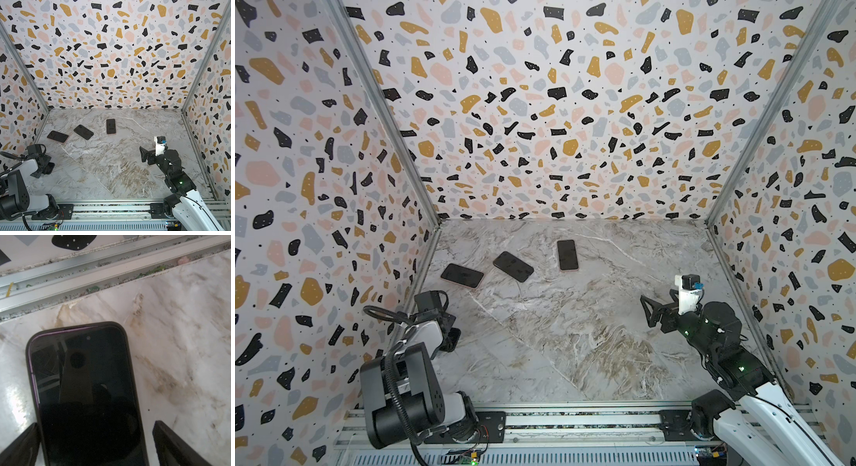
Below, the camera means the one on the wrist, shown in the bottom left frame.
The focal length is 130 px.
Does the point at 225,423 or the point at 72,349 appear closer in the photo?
the point at 72,349

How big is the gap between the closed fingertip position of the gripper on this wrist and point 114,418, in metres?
0.017

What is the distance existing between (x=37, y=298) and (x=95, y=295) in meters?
0.053

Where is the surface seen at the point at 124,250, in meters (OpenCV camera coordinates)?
(0.009, -0.119, 0.175)

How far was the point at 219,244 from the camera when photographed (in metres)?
0.172

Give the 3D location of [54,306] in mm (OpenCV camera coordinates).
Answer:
(-50, -33, 101)

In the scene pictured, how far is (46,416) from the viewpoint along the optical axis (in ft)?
0.274

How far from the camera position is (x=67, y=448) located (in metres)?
0.086

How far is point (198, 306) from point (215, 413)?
0.098 m

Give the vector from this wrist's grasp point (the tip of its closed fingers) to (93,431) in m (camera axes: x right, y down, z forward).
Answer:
(-0.002, 0.001, 0.002)

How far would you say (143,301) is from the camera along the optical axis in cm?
12.5

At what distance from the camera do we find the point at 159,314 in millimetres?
129

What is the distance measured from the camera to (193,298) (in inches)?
5.56

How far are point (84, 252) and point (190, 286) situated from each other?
4.88 inches

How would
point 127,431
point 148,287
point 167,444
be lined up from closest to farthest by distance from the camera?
point 167,444 < point 127,431 < point 148,287

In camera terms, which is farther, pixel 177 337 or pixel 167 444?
pixel 177 337

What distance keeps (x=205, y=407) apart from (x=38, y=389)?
0.489 feet

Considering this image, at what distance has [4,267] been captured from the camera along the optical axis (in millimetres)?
126

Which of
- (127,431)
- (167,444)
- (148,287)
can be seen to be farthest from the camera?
(148,287)

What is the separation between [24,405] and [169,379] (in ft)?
0.406

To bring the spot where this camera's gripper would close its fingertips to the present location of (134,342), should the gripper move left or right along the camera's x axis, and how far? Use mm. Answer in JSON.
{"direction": "right", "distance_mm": 31}

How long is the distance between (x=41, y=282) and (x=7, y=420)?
133 millimetres

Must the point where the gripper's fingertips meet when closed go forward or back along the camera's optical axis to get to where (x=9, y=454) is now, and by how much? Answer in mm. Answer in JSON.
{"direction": "back", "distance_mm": 35}

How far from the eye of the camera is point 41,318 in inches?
3.82

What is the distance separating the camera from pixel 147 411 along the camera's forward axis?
0.116m

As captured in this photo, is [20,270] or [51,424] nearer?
[51,424]

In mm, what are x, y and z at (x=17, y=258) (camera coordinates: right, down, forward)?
(-103, -90, 125)
